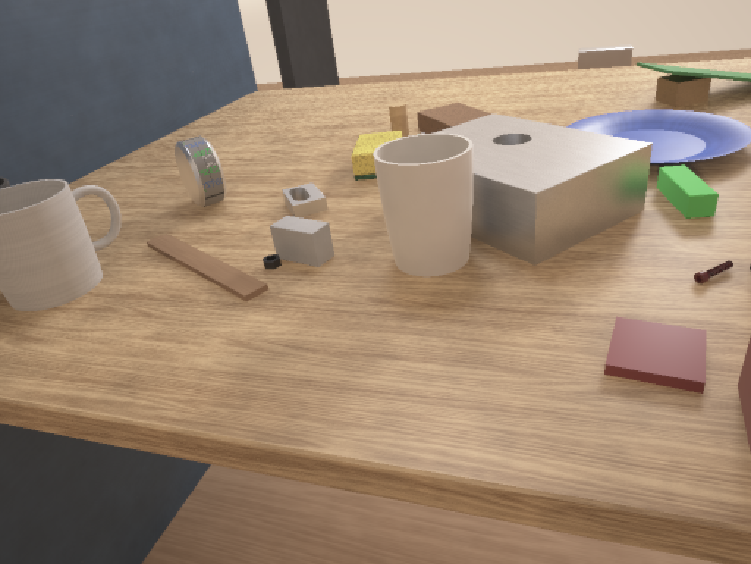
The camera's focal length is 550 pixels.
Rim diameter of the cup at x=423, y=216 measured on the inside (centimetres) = 7.8
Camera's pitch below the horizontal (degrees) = 30
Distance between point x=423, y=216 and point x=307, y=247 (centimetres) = 12.8
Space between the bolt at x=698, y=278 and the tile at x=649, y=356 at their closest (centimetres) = 7.2
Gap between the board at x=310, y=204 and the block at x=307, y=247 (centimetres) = 7.6
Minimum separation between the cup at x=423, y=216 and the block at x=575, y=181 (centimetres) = 1.3
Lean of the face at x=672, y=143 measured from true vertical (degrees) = 90
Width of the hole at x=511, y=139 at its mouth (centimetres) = 4.0
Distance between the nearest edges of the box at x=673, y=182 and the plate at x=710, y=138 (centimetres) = 2.3
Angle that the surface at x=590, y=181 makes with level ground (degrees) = 90
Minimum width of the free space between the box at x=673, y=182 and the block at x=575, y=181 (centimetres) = 2.9
